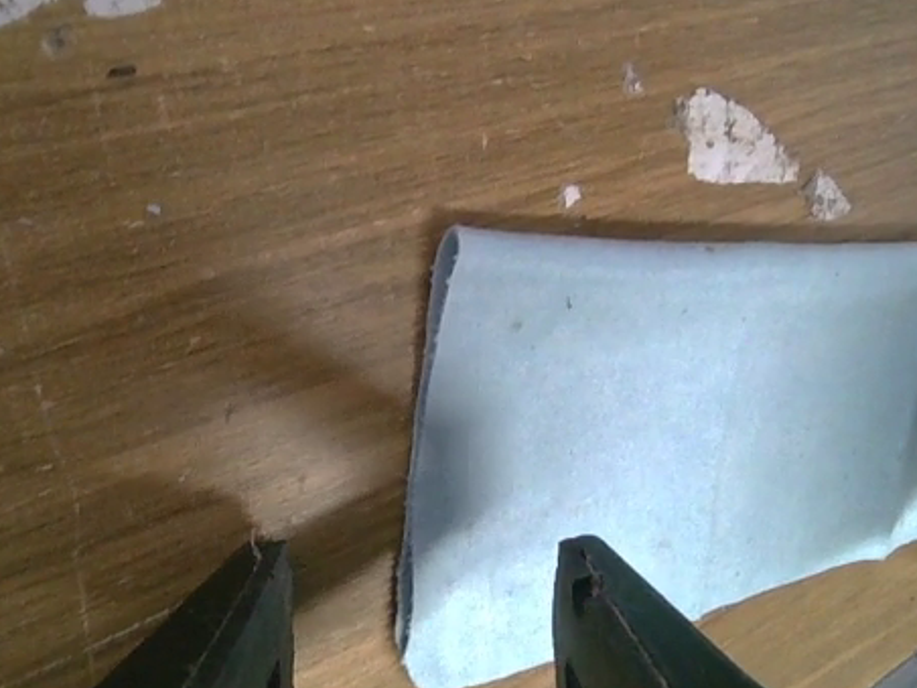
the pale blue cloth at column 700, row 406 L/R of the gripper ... right
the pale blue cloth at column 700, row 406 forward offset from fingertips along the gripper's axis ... 4 cm
